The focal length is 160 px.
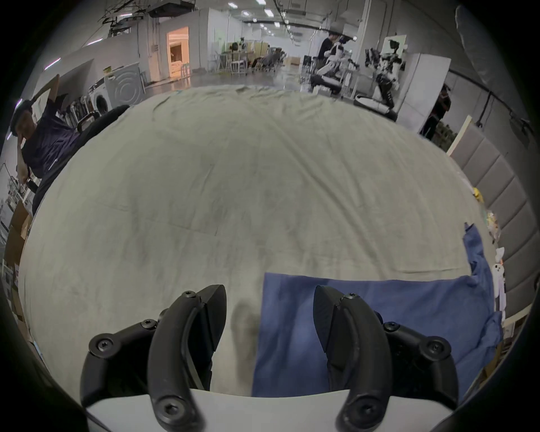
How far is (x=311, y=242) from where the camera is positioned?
0.523ft

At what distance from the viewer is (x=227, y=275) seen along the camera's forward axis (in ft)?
0.440

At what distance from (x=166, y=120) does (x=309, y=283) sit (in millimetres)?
482

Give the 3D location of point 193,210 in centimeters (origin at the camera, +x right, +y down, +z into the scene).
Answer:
(-8.8, -0.7, 17.0)

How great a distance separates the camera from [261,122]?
0.312 meters

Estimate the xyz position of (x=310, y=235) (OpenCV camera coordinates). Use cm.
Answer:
(4.2, 1.9, 16.4)

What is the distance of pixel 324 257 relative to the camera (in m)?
0.151

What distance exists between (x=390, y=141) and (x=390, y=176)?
24.9 cm

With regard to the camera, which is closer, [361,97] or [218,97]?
[218,97]

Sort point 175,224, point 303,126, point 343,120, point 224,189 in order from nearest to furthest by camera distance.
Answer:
point 175,224 → point 224,189 → point 303,126 → point 343,120

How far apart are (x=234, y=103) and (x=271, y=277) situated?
46.8cm

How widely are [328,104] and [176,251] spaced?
0.668 m

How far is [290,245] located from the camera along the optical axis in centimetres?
15.5

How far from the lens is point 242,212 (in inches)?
6.84

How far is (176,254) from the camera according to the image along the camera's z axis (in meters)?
0.139

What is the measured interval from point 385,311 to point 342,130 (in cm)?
39.1

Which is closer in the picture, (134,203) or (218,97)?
(134,203)

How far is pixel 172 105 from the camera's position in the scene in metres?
0.398

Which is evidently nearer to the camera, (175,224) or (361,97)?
(175,224)

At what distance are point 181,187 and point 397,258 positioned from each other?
29.4 cm

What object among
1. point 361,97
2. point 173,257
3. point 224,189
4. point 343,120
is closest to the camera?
point 173,257

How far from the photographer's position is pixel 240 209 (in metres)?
0.175

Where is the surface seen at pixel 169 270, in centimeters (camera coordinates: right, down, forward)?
(-9.7, 5.2, 12.9)
